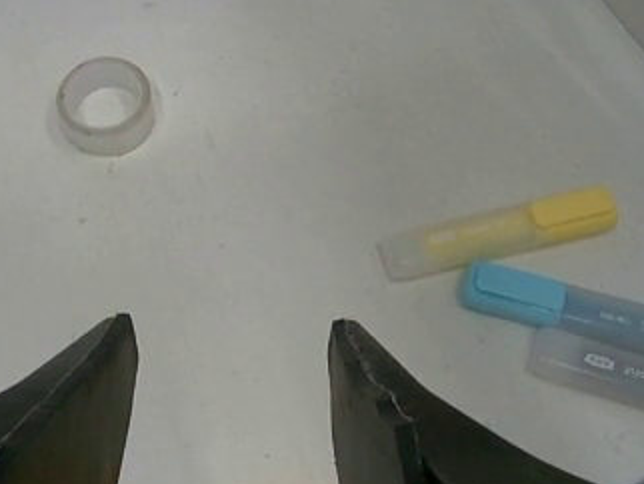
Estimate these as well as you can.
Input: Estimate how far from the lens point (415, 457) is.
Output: 84 millimetres
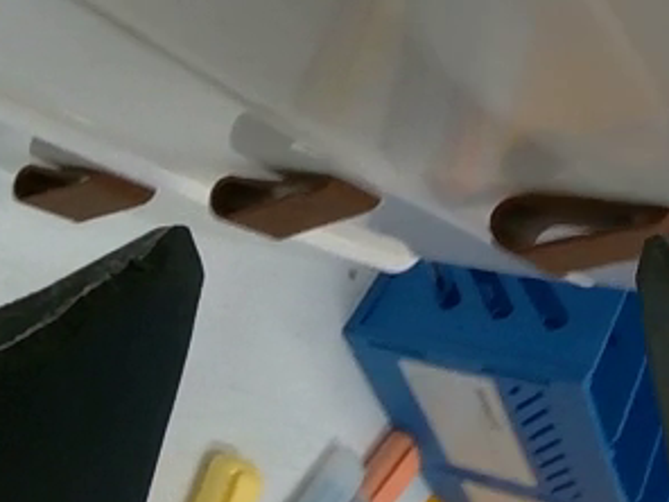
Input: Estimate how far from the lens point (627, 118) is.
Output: 121 millimetres
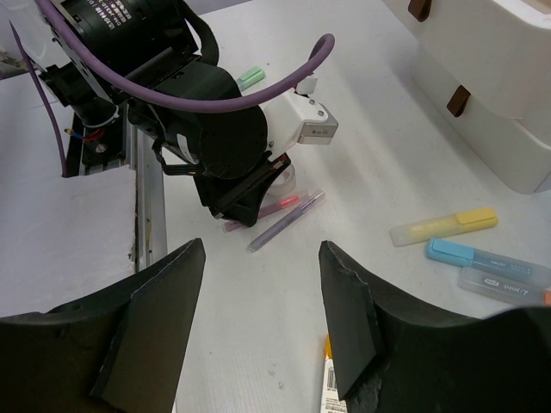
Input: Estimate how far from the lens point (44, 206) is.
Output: 508 millimetres
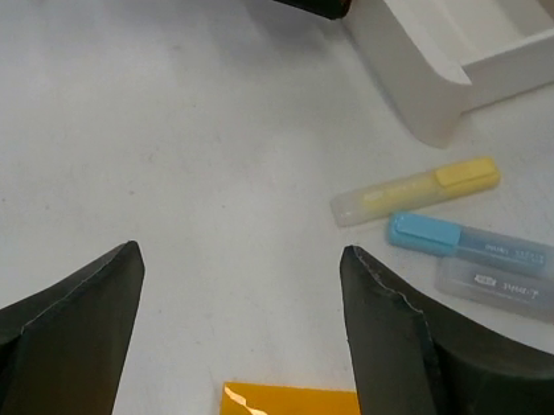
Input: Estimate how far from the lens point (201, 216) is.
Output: 377 millimetres
